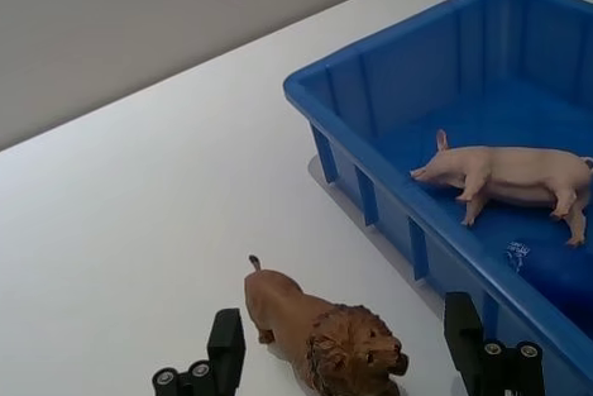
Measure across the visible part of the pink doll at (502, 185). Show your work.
Real size ~ 8.9 cm
Edge pixels: (416, 168), (588, 202)
Apparent size = sqrt((588 - 416)**2 + (202 - 168)**2) = 175 px
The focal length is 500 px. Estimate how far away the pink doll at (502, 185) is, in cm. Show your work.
Depth = focal length * real size / apparent size = 500 * 8.9 / 175 = 25.4 cm
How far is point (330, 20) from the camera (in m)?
0.50
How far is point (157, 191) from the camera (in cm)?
34.6
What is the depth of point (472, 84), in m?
0.36
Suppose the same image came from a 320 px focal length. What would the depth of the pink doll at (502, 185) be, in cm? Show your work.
Depth = focal length * real size / apparent size = 320 * 8.9 / 175 = 16.3 cm
